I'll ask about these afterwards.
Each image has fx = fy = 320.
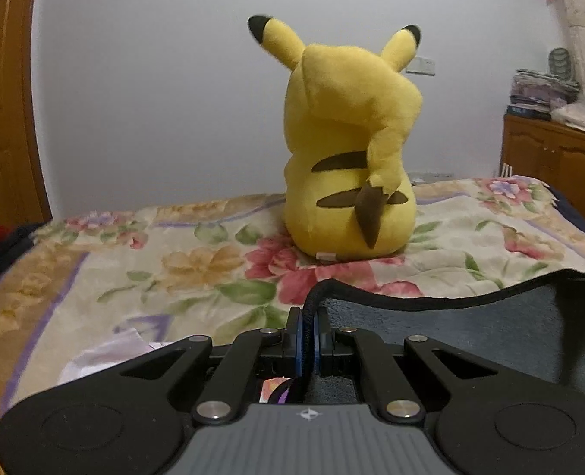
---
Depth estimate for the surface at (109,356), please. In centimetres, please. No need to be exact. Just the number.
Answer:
20
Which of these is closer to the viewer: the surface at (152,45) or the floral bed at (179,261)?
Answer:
floral bed at (179,261)
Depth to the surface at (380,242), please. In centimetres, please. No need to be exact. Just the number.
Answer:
50
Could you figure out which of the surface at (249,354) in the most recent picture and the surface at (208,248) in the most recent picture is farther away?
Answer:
surface at (208,248) in the most recent picture
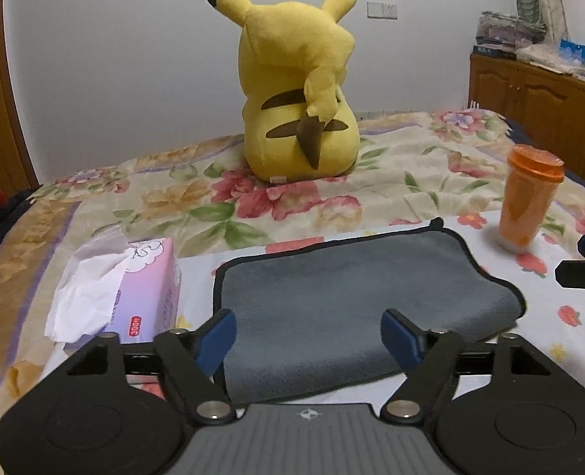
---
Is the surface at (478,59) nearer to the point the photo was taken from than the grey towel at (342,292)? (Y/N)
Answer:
N.
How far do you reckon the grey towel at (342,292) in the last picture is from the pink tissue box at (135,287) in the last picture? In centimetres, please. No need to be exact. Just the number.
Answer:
21
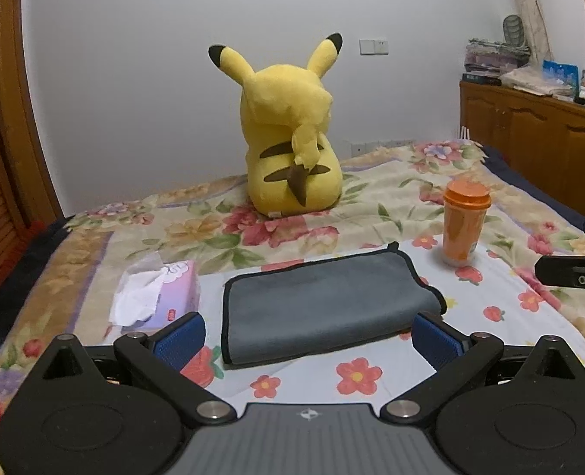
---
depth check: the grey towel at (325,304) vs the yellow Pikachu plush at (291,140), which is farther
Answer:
yellow Pikachu plush
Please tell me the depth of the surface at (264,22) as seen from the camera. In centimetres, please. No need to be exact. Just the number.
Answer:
139
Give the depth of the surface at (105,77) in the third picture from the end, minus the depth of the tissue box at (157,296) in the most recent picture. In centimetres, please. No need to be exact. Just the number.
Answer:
77
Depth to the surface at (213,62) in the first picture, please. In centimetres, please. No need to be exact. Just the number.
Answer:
125
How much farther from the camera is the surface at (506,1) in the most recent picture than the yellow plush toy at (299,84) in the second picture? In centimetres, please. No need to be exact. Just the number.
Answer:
78
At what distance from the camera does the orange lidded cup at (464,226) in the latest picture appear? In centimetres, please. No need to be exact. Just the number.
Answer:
46
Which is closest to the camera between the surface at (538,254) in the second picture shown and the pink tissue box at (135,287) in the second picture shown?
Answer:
pink tissue box at (135,287) in the second picture shown
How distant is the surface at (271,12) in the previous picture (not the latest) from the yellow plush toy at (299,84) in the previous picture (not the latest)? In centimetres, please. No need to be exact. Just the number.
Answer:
15
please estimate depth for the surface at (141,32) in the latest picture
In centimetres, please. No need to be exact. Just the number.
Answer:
128
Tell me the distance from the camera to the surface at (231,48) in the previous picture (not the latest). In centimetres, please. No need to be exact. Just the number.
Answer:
131
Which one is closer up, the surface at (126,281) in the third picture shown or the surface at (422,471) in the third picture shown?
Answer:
surface at (422,471) in the third picture shown
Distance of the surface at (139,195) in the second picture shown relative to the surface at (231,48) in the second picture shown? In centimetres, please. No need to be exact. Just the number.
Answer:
104
